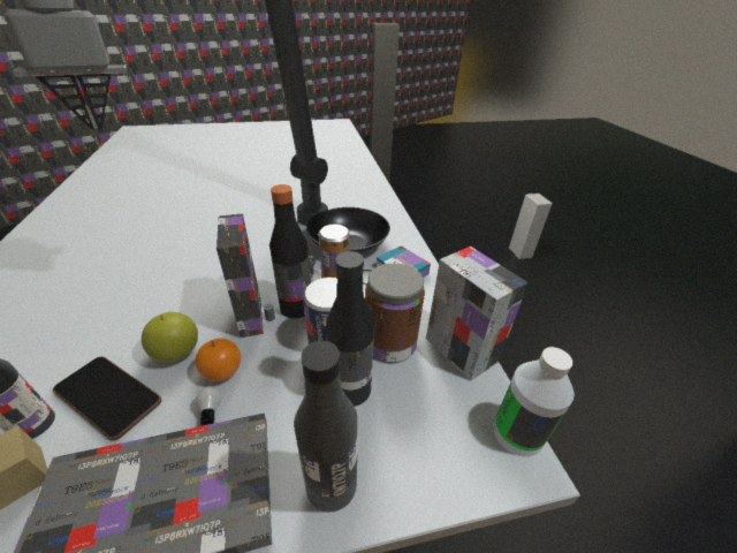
Point [115, 417] sits 18.8 in from the camera.
The bottle near [326, 431] sits 12.3 in from the camera.
The phone near [107, 396] sits 19.7 in from the camera.
The box near [240, 273] sits 20.7 in from the camera.
Point [29, 373] sits 21.2 in from the camera.
Point [298, 552] sits 14.8 in from the camera.
